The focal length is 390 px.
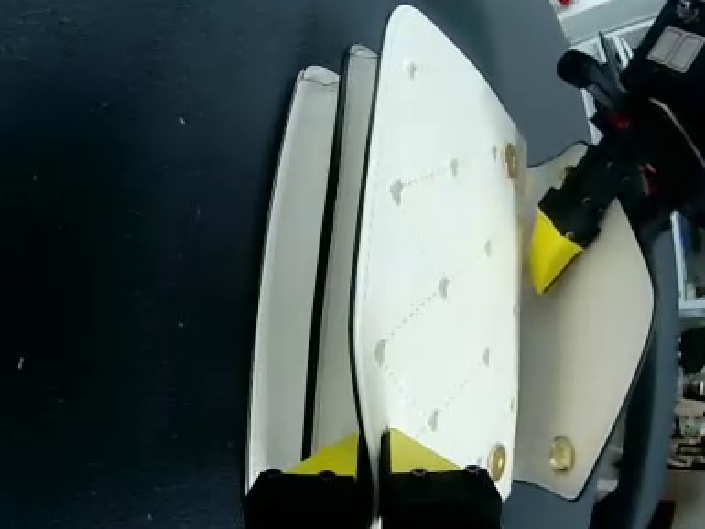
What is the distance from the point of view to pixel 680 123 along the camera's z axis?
119 mm

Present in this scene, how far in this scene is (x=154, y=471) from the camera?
10.7 centimetres

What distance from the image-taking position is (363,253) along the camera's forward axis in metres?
0.101

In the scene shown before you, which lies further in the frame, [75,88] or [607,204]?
[607,204]

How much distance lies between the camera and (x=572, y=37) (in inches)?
108.86

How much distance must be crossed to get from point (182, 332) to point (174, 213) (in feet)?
0.136

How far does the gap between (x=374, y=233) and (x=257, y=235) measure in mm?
59

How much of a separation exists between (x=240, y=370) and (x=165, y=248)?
0.169ft

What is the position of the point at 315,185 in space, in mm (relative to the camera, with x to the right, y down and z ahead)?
(-15, -32, 153)

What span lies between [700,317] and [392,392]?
282.1cm

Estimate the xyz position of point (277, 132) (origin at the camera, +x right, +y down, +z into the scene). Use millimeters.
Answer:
(-32, -56, 156)

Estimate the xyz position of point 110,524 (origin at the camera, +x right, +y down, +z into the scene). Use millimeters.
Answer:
(-85, 87, 91)

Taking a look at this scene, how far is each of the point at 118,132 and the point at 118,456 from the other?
0.111 m

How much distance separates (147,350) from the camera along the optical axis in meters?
0.114

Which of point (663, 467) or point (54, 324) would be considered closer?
point (54, 324)

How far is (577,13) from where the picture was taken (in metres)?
2.477

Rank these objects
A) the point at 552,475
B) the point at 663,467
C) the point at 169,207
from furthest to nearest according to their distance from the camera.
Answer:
1. the point at 663,467
2. the point at 552,475
3. the point at 169,207

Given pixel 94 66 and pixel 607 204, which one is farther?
pixel 607 204

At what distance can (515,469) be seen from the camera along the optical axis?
17.8cm

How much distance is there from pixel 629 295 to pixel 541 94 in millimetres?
301

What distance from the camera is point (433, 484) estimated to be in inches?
2.85

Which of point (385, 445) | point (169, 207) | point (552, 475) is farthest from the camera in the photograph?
point (552, 475)

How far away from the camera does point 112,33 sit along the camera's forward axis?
112mm
